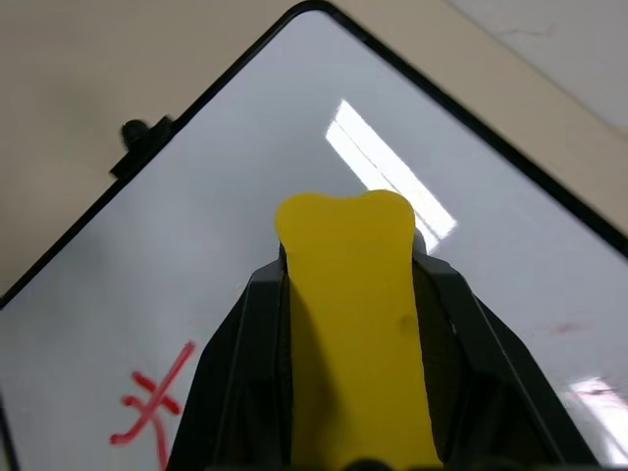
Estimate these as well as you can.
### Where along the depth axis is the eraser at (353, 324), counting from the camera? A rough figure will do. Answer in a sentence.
I'd estimate 0.09 m.

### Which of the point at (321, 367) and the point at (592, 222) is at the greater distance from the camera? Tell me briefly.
Probably the point at (592, 222).

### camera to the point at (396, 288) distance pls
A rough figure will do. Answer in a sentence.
The depth is 0.09 m.

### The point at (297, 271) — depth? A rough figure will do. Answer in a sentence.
The depth is 0.09 m.

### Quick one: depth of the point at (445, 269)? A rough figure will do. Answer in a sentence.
The camera is 0.09 m from the point at (445, 269).

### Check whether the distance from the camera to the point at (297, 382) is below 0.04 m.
No.

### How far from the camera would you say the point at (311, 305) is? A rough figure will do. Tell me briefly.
Roughly 0.09 m from the viewpoint.

